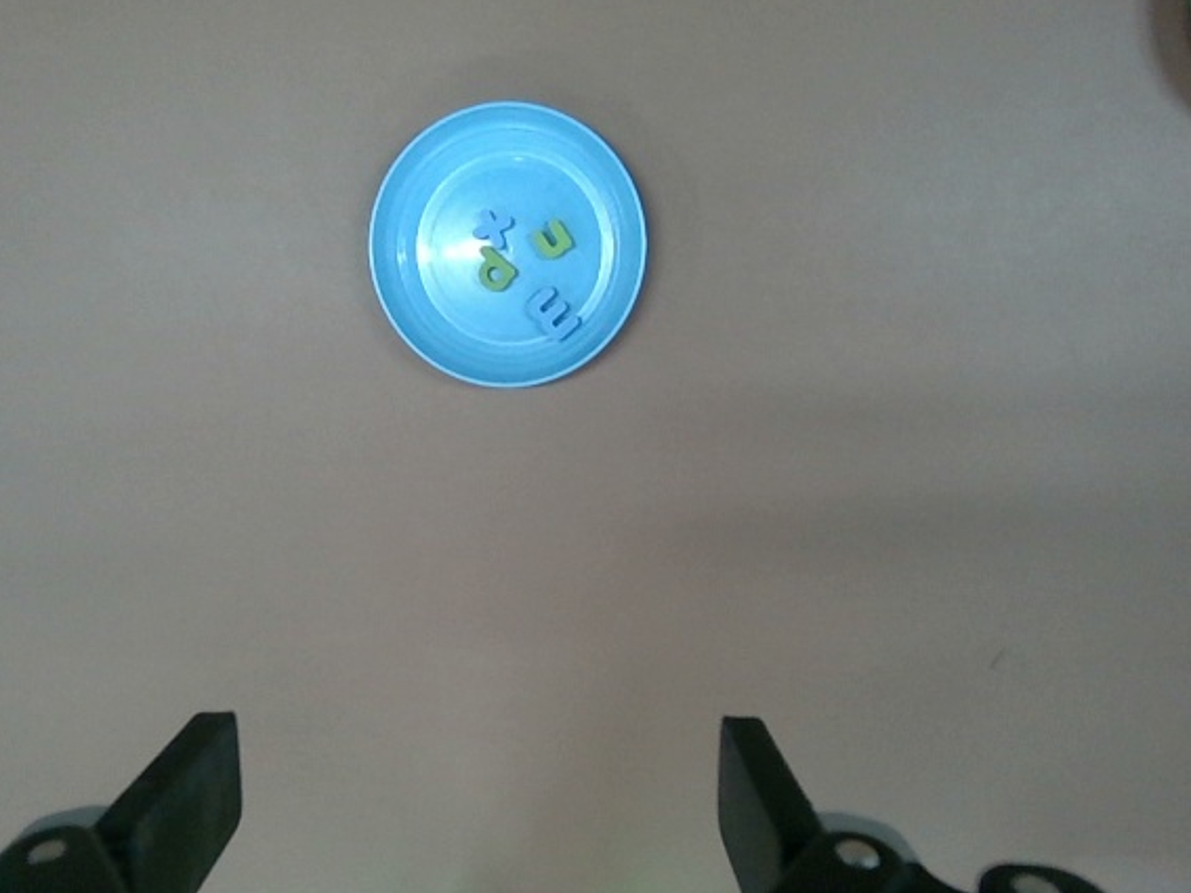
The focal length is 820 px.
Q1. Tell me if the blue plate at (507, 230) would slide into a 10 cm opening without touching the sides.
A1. No

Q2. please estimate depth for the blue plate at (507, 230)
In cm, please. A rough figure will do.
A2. Roughly 60 cm.

